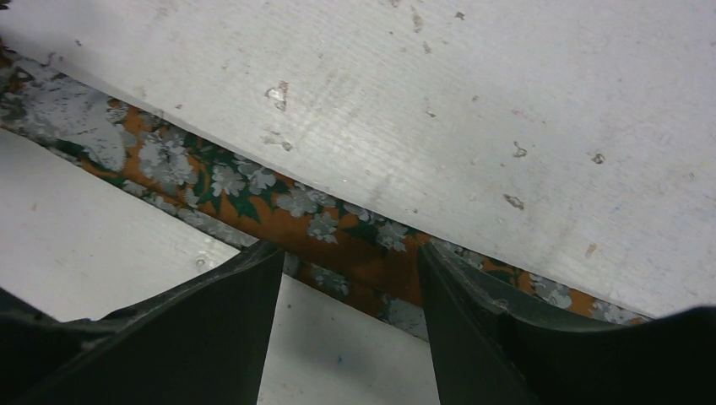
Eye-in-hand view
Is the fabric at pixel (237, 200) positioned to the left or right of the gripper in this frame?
Left for the fabric.
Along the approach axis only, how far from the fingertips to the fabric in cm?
Around 3 cm to go.
